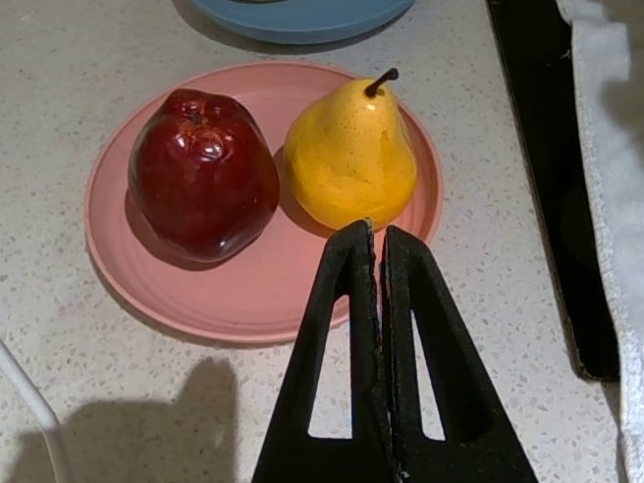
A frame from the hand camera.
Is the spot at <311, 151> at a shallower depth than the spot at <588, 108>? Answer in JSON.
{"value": true}
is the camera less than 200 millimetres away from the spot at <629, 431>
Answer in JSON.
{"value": false}
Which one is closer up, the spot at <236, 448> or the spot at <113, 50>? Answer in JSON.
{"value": "spot at <236, 448>"}
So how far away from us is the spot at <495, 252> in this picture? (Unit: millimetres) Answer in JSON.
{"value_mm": 353}
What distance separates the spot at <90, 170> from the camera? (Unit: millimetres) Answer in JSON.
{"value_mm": 378}
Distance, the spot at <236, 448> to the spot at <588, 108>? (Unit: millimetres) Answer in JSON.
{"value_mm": 298}
